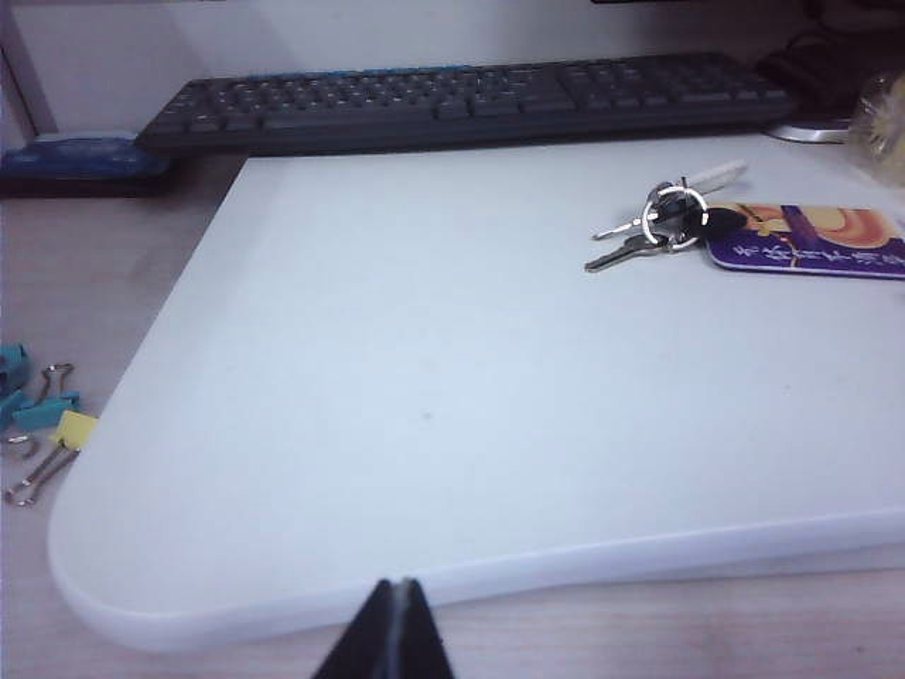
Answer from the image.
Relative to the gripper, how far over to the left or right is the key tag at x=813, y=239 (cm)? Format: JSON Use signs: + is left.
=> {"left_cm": -18.4}
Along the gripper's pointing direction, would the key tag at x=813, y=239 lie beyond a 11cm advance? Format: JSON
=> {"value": true}
